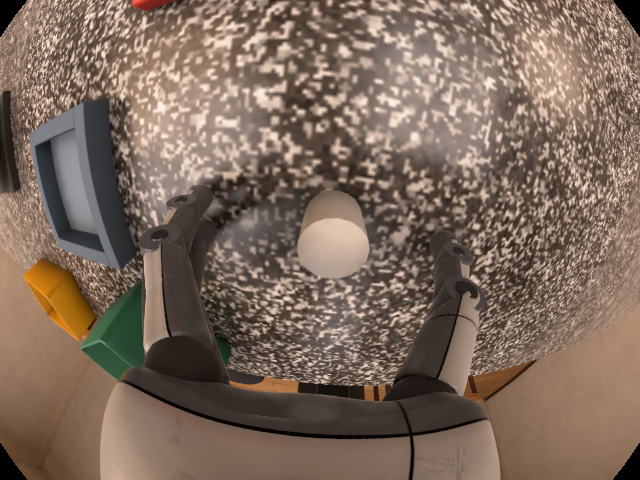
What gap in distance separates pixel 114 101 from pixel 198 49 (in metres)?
0.075

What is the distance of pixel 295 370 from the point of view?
0.230m

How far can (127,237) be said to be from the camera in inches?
5.49

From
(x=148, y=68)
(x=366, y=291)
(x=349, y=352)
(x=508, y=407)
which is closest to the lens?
(x=148, y=68)

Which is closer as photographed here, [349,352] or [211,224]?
[211,224]

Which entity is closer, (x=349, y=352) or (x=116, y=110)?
(x=116, y=110)

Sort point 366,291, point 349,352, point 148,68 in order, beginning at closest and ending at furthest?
point 148,68
point 366,291
point 349,352

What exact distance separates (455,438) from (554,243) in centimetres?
21.6

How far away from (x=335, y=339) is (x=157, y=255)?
0.554ft

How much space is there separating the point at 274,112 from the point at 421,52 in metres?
0.081

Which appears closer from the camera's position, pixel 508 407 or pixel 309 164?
pixel 309 164

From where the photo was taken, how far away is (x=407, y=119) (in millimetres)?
97

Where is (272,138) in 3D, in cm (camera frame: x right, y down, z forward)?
(-2.4, -5.2, 10.7)

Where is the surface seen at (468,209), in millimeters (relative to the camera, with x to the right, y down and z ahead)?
(92, -19, 120)

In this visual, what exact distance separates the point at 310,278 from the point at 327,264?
0.058 m

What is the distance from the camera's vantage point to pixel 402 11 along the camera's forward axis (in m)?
0.066

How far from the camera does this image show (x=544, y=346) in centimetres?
22.9

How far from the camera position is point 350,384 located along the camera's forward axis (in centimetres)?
24.7

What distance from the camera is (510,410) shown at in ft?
7.449

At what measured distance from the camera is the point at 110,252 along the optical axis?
4.89 inches

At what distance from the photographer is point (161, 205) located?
5.07 inches

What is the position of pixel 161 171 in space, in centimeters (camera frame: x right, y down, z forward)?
(-10.1, -4.4, 11.6)
